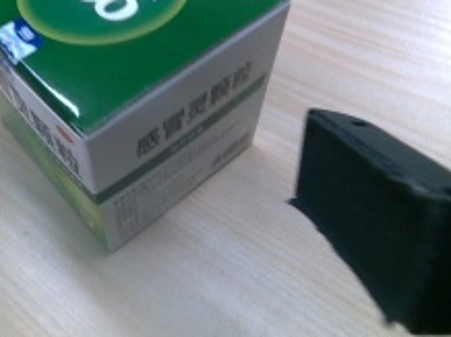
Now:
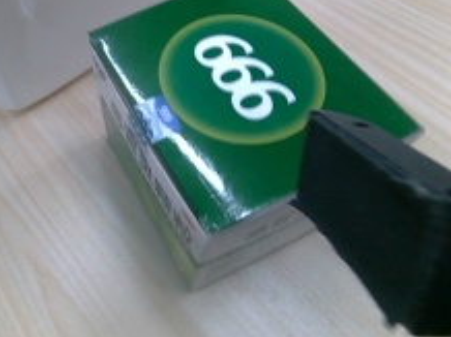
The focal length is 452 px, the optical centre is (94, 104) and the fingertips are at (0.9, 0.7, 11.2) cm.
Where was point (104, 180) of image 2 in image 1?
[2, 161]
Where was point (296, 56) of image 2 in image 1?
out of view
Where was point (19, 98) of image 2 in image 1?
out of view
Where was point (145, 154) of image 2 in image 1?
[13, 83]
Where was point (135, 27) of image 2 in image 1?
out of view
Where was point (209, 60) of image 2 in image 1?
out of view
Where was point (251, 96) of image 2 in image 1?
[115, 1]
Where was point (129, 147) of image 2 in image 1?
[8, 100]
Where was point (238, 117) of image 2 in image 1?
[103, 21]
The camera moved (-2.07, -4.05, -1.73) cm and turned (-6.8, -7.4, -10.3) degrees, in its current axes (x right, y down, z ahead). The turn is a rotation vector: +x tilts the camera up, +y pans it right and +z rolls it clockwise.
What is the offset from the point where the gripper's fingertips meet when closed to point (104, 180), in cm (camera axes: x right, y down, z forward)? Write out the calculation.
Same point in image 1: (2, 161)
Lens distortion: small
Corrected for the turn = (2, 161) rotated by (6.8, 7.4, 10.3) degrees = (58, 95)
Disparity in y = 95 - 180 = -85 px
Pixels from centre = 95 - 104 = -9 px
Depth = (focal length * move down - pixels from centre * move ahead) / disparity = (452 * (-4.05) - (-9) * (-1.73)) / (-85) = (-1830.6 - 15.57) / (-85) = -1846.17 / (-85) = 21.7 cm
Right of the camera = (x - centre x) * depth / focal length = (104 - 94) * 21.7 / 452 = 0.5 cm
Down from the camera = (y - centre y) * depth / focal length = (180 - 104) * 21.7 / 452 = 3.6 cm
From the fingertips = (right, down, depth) - fingertips = (0.5, 3.6, 21.7) - (0.9, 0.7, 11.2) = (-0.4, 2.9, 10.5) cm
Would closing now pinch that exact spot? no
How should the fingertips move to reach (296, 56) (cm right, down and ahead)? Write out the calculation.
Same point in image 1: out of view, so can't triangulate
Depth ≈ 15.3 cm
Right of the camera = (x - centre x) * depth / focal length = (296 - 94) * 15.3 / 452 = 6.8 cm
Down from the camera = (y - centre y) * depth / focal length = (56 - 104) * 15.3 / 452 = -1.6 cm
From the fingertips = (right, down, depth) - fingertips = (6.8, -1.6, 15.3) - (0.9, 0.7, 11.2) = (5.9, -2.3, 4.1) cm
Would closing now pinch that exact spot? no
